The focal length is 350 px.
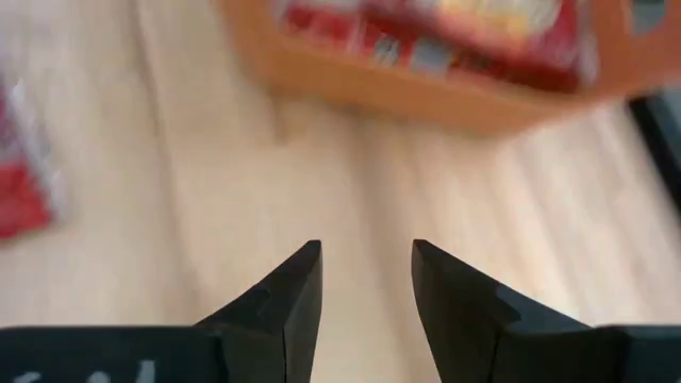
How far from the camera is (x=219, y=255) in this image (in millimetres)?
214

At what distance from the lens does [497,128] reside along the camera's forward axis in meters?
0.246

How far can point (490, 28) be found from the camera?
0.714 ft

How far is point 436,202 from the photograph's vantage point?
0.252 m

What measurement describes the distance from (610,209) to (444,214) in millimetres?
152

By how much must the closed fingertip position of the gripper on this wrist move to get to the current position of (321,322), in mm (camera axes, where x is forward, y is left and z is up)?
(108, 20, -63)

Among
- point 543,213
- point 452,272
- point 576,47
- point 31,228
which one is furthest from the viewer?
point 543,213

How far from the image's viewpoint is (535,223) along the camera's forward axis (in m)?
0.265

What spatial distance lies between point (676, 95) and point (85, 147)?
472 millimetres

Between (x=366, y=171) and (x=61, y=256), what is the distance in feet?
0.637

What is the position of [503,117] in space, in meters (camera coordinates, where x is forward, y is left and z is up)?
(0.223, -0.109, 0.050)

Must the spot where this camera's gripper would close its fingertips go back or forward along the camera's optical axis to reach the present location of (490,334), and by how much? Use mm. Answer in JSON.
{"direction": "back", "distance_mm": 48}

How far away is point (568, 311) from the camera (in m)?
0.254

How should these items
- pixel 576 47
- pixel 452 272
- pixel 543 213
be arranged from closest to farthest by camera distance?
pixel 452 272
pixel 576 47
pixel 543 213

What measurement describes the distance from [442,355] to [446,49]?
0.201 m

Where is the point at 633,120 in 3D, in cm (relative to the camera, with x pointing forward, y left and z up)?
(31.0, -27.1, 6.7)

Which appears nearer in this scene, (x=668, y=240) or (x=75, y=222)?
(x=75, y=222)

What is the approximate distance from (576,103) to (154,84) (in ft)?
0.872

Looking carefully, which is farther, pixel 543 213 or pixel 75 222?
pixel 543 213

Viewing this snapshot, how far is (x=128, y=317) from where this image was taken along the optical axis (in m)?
0.196

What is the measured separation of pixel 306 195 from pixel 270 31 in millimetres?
106

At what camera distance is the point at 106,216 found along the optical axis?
20.6 centimetres

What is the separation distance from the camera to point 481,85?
192 mm

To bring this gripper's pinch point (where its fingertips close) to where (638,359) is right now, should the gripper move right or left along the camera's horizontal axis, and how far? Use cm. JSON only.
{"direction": "right", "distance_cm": 2.1}

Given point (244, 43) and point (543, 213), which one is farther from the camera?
point (543, 213)

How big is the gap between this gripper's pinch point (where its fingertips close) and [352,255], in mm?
124

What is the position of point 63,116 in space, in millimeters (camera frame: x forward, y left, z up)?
(214, 173, 49)
